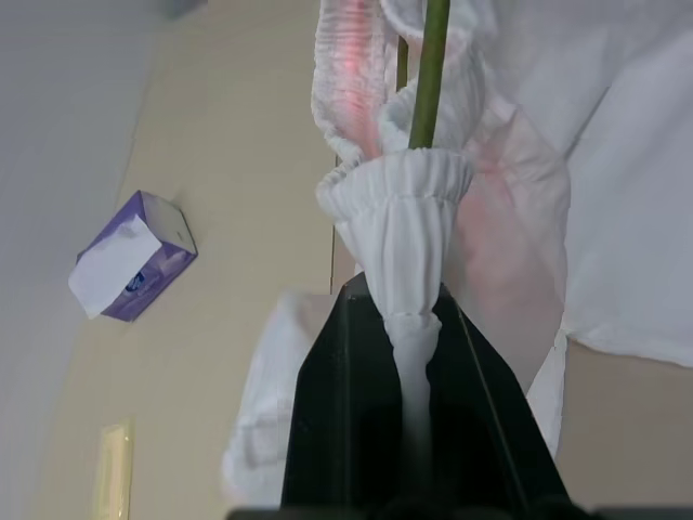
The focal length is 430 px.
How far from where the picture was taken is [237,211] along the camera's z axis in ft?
1.51

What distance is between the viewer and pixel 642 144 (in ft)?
0.86

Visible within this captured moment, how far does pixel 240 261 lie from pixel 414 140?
369mm

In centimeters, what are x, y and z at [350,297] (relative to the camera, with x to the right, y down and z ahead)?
(0.0, 0.6, 7.1)

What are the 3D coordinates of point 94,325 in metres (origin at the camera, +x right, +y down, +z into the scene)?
(-0.309, 0.079, 0.517)

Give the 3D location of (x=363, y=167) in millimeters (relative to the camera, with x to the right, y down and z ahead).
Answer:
(3, -15, 69)

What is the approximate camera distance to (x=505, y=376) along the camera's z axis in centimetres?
6.3

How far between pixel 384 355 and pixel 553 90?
0.30 metres

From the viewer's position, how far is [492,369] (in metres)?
0.06

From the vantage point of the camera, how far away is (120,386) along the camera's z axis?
448 mm

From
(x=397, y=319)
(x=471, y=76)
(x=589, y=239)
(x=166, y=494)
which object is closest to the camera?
(x=397, y=319)

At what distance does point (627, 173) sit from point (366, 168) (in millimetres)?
259

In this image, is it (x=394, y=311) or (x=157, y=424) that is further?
(x=157, y=424)

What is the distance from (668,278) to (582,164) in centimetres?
9.2

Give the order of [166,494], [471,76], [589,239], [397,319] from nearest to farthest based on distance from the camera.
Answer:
[397,319] < [471,76] < [589,239] < [166,494]

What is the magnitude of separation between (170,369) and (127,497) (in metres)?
0.12

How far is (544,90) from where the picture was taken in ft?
0.95

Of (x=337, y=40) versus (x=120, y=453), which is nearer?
(x=337, y=40)

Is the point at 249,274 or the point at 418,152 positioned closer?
the point at 418,152

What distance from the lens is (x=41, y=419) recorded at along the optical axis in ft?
1.55

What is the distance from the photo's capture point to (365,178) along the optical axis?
0.07 m

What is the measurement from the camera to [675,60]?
27.0cm
